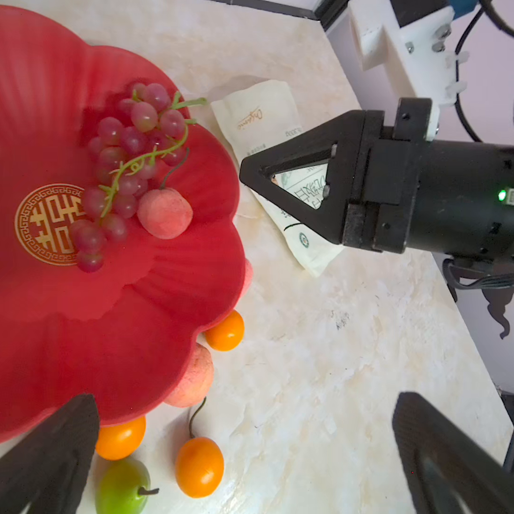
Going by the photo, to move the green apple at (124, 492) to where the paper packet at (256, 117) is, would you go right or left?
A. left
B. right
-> B
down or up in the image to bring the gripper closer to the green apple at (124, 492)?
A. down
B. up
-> A
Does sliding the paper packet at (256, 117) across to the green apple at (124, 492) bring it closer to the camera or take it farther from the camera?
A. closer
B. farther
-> A
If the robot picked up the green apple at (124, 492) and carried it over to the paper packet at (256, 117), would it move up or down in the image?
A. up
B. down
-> A
